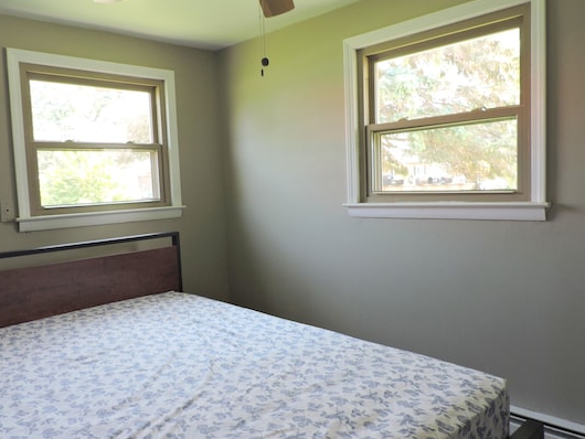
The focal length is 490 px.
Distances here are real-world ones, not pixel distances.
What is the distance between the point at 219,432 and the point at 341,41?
2296 mm

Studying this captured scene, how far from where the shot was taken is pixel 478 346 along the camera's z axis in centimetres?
251

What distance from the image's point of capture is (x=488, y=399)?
150cm

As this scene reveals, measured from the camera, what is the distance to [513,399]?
2429 millimetres

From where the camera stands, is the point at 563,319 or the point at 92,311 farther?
the point at 92,311

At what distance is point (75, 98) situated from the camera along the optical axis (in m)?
3.03

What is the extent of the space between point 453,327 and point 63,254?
7.34 ft

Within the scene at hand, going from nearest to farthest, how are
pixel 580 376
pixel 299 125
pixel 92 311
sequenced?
1. pixel 580 376
2. pixel 92 311
3. pixel 299 125

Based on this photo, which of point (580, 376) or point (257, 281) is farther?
point (257, 281)

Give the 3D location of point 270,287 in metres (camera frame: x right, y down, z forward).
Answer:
(-0.15, 0.48, 3.48)

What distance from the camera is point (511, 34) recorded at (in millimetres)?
2342

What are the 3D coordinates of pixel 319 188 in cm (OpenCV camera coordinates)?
(17, -20, 311)

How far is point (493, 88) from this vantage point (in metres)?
2.42

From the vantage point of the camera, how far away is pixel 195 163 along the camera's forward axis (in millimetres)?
3587

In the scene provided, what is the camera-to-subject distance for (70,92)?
3.00 meters

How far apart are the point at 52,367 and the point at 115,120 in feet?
6.10

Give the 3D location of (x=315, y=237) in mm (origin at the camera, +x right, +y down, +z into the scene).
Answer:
(143, 117, 3176)

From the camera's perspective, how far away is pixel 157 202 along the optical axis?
11.2 ft

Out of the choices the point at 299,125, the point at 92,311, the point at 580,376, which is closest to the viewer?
the point at 580,376

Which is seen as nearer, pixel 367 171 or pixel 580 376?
pixel 580 376

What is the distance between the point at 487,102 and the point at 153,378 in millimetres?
1960

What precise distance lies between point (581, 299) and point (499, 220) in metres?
0.47

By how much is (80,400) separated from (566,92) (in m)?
2.24
